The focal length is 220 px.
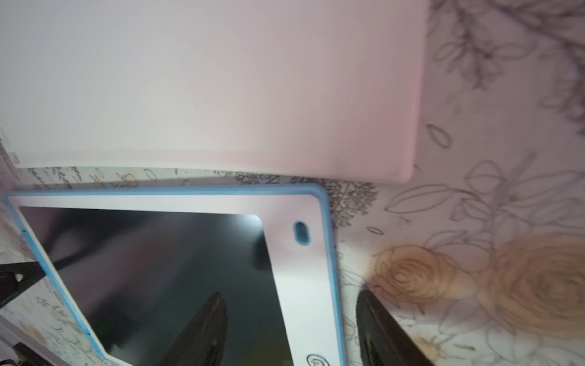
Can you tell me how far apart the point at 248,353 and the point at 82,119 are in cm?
15.1

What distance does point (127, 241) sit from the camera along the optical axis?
0.123 m

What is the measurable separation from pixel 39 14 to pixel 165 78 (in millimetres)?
52

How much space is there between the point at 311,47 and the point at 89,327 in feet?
0.951

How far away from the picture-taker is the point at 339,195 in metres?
0.080

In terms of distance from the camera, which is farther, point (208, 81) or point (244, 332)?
point (244, 332)

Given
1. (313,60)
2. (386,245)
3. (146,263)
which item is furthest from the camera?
(146,263)

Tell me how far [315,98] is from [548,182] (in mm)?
68

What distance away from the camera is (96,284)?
0.519 ft

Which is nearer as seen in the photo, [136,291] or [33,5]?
[33,5]

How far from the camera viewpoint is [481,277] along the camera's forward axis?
78mm

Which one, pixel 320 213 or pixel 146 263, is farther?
pixel 146 263

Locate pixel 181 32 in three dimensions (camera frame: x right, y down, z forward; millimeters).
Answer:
(-35, -44, 68)

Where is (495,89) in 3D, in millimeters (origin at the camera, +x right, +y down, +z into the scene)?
(51, -22, 55)

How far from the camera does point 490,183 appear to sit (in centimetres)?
6.5

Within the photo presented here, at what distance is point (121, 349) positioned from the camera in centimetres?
20.8

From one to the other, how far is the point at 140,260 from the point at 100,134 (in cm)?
7.1

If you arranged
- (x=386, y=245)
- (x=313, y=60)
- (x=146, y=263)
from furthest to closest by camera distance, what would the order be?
1. (x=146, y=263)
2. (x=386, y=245)
3. (x=313, y=60)

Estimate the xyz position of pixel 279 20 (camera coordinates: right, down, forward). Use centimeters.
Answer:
(-0.4, -4.2, 6.0)

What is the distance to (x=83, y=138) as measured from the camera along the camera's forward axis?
0.329ft

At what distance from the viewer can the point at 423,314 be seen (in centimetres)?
9.3

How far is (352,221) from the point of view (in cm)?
8.2

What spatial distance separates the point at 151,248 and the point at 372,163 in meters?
0.121
